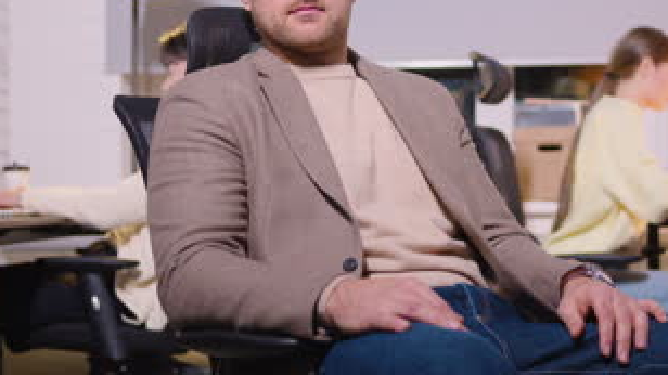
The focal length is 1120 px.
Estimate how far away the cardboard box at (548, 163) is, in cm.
421.5
